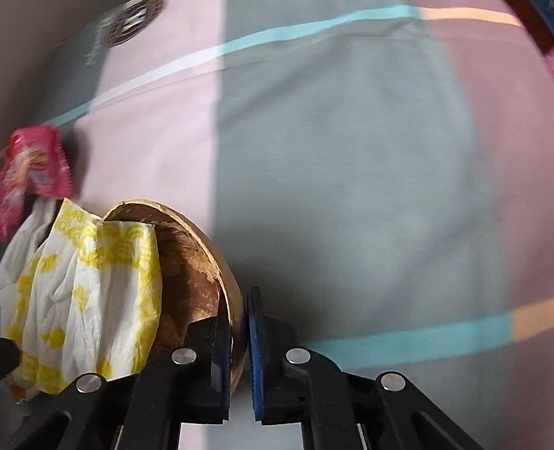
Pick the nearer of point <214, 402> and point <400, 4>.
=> Point <214, 402>.
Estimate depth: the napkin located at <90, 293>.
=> 12.4 cm.
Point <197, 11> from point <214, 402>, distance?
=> 29.6 cm.
